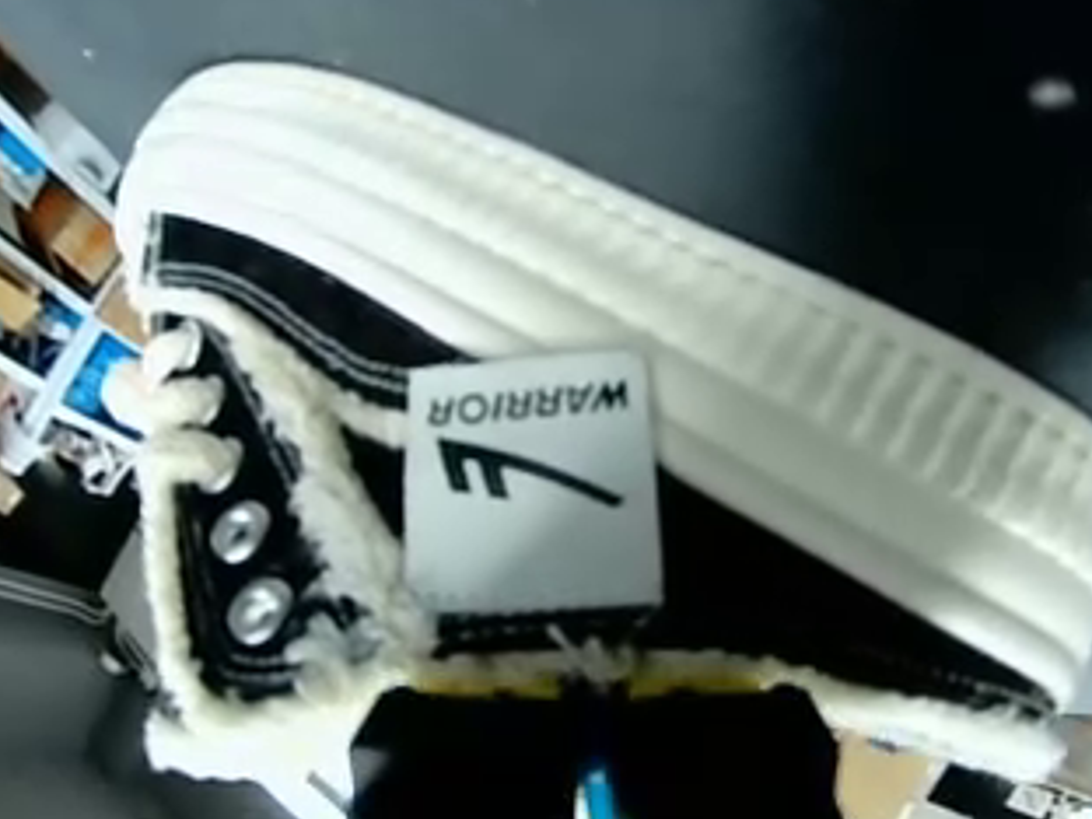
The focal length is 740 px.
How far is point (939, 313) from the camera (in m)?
0.090
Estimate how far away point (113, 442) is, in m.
2.928
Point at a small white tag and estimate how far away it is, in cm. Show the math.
Pixel: (530, 481)
Opposite edges: (523, 358), (536, 610)
Apparent size = √((536 - 523)² + (610 - 358)²) = 252 px
Actual size ≈ 3.6 cm
Distance = focal length · actual size / apparent size = 740 · 3.6 / 252 = 10.6 cm
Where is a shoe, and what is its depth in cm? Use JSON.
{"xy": [897, 526], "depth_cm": 8.8}
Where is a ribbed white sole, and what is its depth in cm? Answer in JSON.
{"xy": [827, 418], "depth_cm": 9.4}
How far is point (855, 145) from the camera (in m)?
0.073
